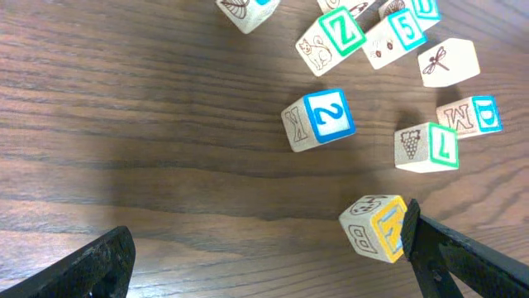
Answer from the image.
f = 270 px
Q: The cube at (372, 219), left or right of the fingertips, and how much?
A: right: 6 centimetres
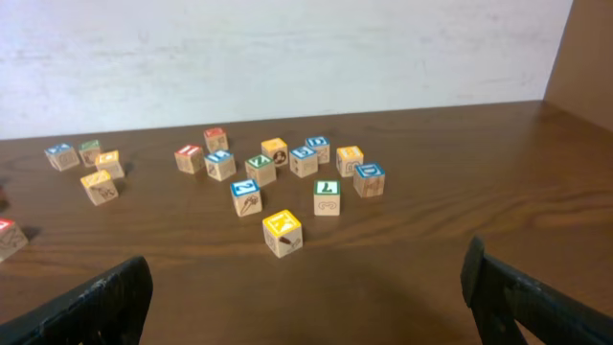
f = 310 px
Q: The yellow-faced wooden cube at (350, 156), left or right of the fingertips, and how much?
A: right: 6 centimetres
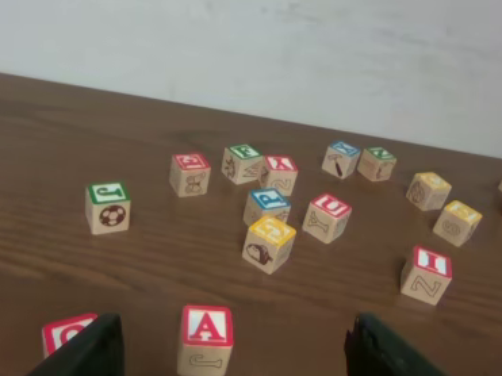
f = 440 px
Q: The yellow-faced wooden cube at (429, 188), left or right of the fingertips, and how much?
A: right: 21 centimetres
